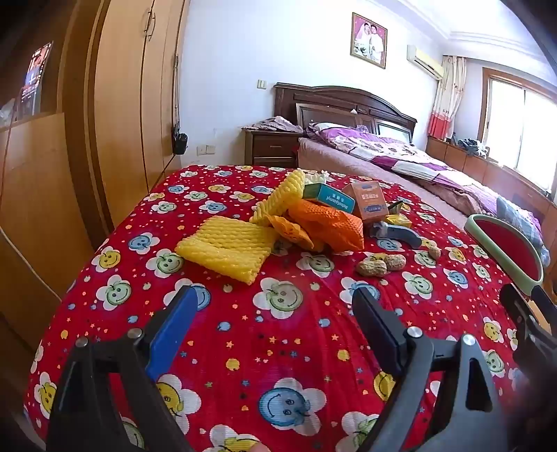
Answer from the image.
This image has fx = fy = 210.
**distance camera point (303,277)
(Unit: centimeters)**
About 18.3 centimeters

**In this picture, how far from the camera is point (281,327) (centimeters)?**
About 14.0 centimeters

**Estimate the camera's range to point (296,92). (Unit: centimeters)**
About 177.3 centimeters

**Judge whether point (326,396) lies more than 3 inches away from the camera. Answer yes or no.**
Yes

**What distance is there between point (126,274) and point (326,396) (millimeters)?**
About 190 millimeters

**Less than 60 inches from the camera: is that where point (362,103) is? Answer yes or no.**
No

